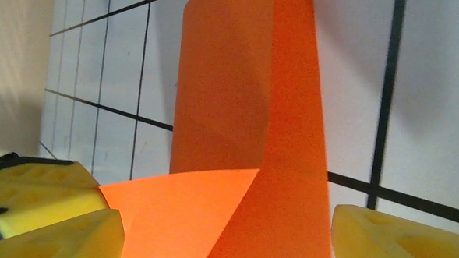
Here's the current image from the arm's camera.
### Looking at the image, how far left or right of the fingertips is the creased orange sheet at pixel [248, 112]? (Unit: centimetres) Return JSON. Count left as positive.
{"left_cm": -1.1}

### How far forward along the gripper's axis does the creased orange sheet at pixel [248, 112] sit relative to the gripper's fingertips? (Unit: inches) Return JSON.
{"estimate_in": 2.0}

